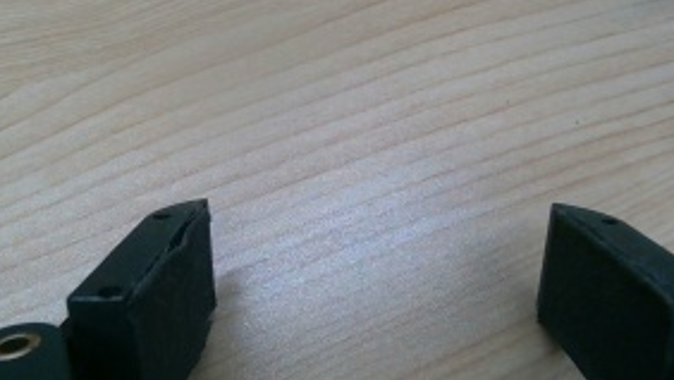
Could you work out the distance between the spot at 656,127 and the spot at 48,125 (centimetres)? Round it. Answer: About 15 centimetres
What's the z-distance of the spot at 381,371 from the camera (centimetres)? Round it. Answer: About 10 centimetres
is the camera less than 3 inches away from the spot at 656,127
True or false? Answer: False
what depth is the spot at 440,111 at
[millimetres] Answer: About 133 millimetres
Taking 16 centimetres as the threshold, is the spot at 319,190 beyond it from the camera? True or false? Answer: False
